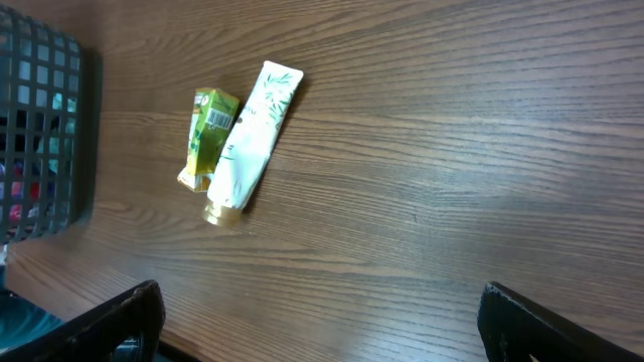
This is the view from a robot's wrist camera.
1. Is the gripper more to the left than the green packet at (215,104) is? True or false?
False.
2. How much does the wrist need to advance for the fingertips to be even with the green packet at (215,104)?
~34.0 cm.
